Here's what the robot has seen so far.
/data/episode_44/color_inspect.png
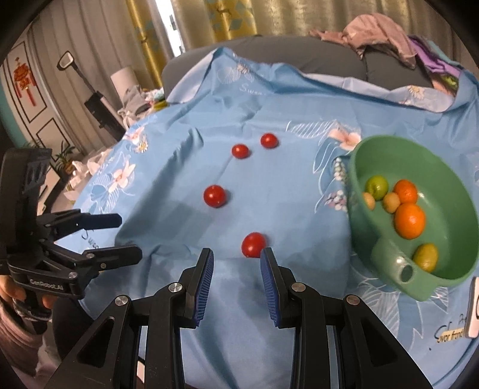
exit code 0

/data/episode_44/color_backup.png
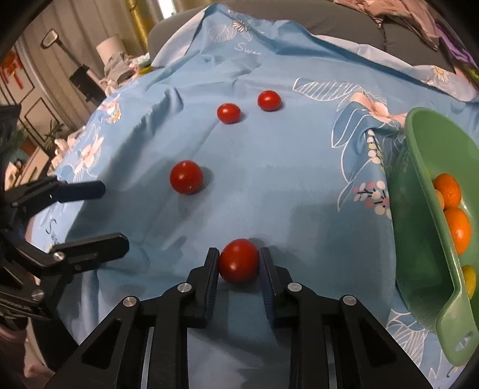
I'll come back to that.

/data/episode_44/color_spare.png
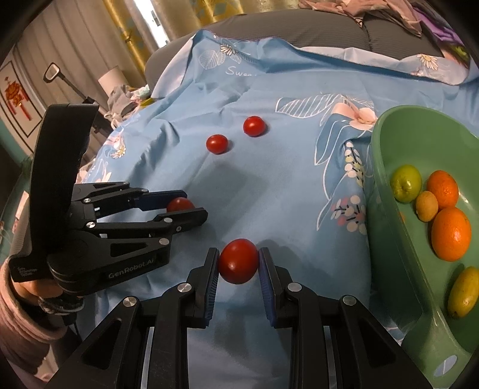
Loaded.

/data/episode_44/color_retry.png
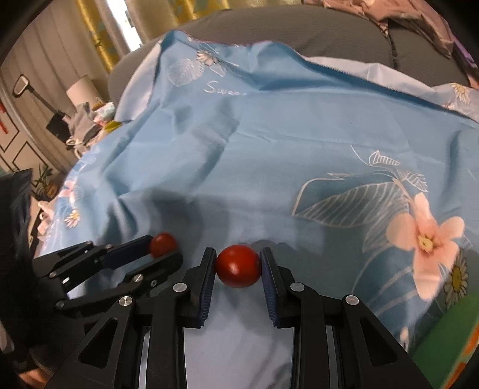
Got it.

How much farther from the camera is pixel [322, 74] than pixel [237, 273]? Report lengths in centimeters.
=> 15.0
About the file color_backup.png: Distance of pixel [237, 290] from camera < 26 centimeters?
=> Yes
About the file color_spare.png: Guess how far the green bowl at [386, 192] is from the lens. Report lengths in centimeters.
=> 6.2
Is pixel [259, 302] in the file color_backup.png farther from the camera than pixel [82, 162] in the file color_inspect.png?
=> No
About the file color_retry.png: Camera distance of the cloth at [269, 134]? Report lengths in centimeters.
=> 21.3
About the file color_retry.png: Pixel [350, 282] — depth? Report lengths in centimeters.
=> 11.0
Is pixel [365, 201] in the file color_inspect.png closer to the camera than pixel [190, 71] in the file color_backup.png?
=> Yes
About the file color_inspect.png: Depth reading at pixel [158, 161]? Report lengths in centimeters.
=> 34.5
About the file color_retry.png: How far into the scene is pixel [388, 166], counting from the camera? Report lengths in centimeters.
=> 14.5
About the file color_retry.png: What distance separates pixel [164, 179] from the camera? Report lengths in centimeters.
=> 18.0
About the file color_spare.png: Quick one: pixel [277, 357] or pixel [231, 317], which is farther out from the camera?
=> pixel [231, 317]
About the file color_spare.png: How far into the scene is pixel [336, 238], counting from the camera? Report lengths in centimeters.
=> 10.9
